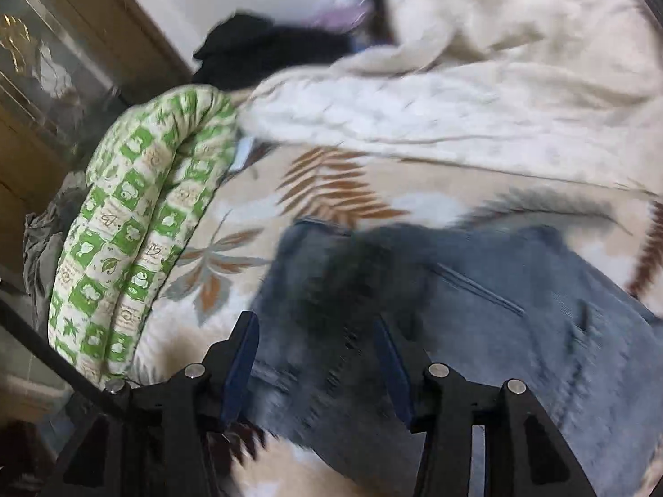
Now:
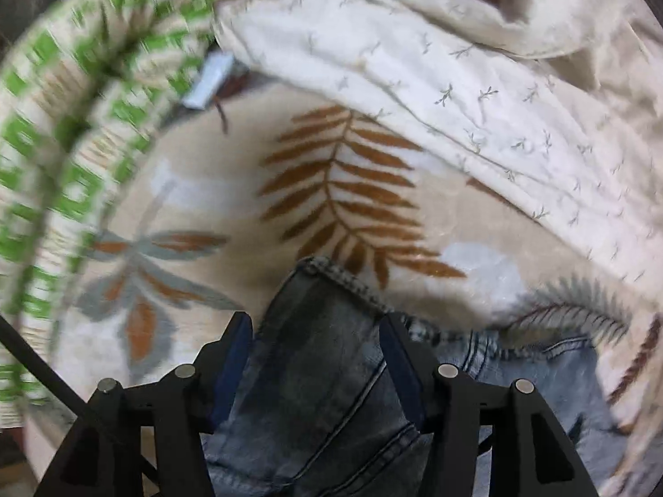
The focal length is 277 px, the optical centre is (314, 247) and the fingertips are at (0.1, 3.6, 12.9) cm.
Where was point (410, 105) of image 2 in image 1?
[356, 132]
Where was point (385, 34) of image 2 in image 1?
[332, 95]
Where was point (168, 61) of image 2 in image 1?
[214, 143]
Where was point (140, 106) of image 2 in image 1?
[203, 170]
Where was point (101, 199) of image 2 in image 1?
[184, 225]
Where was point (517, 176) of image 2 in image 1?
[437, 143]
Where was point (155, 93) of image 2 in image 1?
[211, 163]
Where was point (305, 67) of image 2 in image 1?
[292, 132]
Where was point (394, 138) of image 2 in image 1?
[350, 154]
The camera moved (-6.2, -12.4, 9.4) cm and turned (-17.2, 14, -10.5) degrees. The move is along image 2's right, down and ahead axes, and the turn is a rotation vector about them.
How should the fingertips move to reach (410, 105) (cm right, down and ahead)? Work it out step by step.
Match in image 1: (356, 132)
Lens distortion: too large to triangulate
Depth by eye ~ 19.0 cm
Right of the camera ~ 7.7 cm
Down from the camera ~ -11.3 cm
From the fingertips = (right, down, depth) - fingertips = (7.7, -11.3, 19.0) - (0.1, 3.6, 12.9) = (7.6, -14.9, 6.1) cm
Between the fingers? no
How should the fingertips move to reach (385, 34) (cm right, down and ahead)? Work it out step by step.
Match in image 1: (332, 95)
Lens distortion: too large to triangulate
Depth by eye ~ 18.0 cm
Right of the camera ~ 6.2 cm
Down from the camera ~ -18.4 cm
From the fingertips = (right, down, depth) - fingertips = (6.2, -18.4, 18.0) - (0.1, 3.6, 12.9) = (6.1, -22.0, 5.1) cm
Between the fingers? no
